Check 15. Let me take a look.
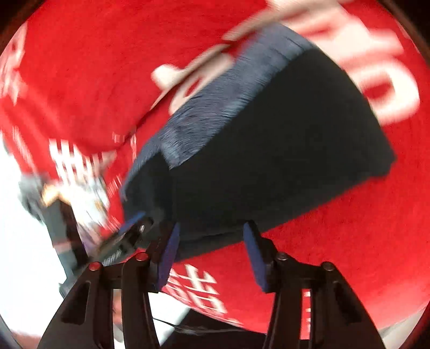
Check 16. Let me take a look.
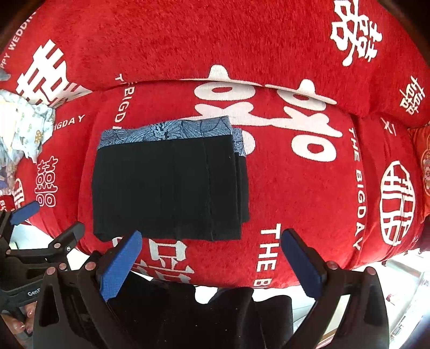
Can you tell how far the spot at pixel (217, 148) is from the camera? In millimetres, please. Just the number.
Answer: 244
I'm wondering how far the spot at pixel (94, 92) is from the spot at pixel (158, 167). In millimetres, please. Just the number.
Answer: 407
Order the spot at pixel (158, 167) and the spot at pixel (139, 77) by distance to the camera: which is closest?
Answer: spot at pixel (158, 167)
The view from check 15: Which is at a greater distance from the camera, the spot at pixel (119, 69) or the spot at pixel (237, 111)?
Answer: spot at pixel (119, 69)
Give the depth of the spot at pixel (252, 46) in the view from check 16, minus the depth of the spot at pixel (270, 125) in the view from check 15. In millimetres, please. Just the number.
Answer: 120
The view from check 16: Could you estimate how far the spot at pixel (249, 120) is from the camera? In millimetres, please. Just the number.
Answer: 322
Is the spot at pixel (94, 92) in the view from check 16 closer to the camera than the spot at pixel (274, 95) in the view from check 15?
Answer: no
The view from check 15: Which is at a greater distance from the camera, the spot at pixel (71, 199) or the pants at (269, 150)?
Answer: spot at pixel (71, 199)
